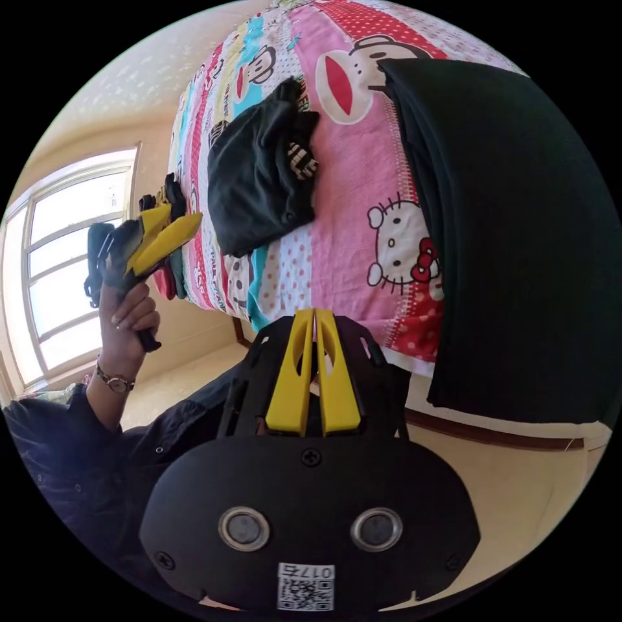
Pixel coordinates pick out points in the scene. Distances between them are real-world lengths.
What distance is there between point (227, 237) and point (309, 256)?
6.28 inches

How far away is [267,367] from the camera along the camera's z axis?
0.257 ft

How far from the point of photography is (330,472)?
1.57 inches

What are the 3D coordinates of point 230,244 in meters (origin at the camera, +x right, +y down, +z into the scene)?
(-0.129, -0.115, 0.259)

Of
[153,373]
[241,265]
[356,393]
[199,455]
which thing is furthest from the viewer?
[153,373]

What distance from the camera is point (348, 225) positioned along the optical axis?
152 mm

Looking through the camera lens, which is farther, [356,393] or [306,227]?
[306,227]

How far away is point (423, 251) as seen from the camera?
12.2 centimetres

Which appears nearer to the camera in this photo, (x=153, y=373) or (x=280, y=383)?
(x=280, y=383)

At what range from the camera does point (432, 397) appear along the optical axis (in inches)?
4.24

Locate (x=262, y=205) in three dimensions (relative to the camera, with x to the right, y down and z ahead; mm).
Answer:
(-58, -131, 184)

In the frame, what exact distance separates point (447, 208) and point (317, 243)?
0.415ft

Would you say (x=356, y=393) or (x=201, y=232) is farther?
(x=201, y=232)

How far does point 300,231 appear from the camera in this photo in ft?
0.63

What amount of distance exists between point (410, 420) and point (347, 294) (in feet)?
3.35

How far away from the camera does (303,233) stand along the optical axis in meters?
0.19

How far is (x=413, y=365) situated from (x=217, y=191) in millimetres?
360

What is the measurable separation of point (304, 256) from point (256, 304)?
12.3 centimetres

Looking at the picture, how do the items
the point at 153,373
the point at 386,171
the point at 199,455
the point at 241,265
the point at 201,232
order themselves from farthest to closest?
the point at 153,373
the point at 201,232
the point at 241,265
the point at 386,171
the point at 199,455

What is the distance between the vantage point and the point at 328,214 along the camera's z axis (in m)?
0.16

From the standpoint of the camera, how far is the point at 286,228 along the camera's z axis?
0.18m

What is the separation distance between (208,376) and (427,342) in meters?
1.46

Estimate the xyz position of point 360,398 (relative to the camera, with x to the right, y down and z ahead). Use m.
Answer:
(0.019, 0.032, 0.066)
